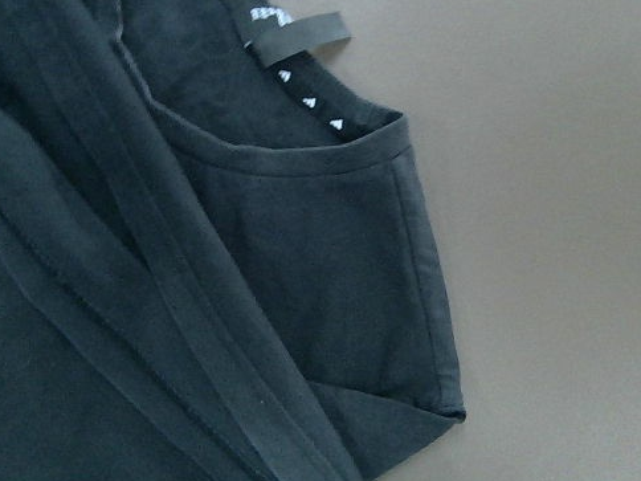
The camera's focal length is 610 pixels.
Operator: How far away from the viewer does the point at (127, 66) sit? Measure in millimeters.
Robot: 315 mm
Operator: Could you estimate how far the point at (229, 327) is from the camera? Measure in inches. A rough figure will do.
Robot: 12 in
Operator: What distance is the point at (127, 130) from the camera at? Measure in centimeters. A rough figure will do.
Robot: 30 cm
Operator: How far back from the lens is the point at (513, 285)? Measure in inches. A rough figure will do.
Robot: 13 in
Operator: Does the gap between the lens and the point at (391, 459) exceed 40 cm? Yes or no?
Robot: No
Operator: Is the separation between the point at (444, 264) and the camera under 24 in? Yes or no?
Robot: Yes
